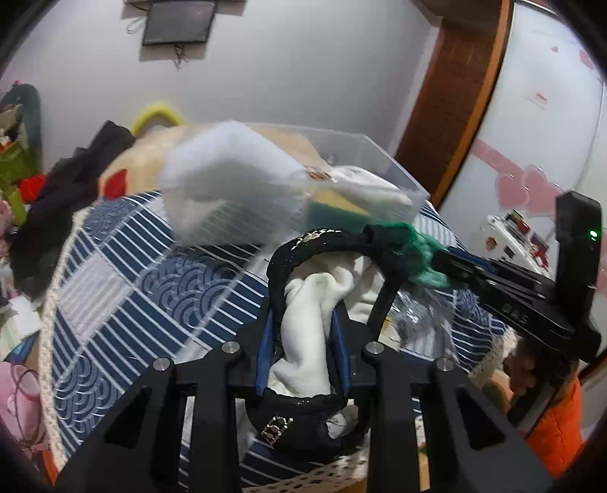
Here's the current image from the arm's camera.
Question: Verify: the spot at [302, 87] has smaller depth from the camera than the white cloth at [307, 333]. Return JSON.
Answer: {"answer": false}

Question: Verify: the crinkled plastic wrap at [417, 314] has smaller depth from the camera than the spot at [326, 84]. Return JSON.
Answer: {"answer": true}

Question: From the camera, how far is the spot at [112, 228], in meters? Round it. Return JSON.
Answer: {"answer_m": 0.19}

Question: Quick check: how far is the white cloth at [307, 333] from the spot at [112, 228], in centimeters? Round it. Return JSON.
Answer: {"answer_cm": 24}

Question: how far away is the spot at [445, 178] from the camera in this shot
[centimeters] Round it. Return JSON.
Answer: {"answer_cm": 115}

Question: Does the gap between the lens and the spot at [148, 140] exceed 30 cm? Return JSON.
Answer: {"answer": true}

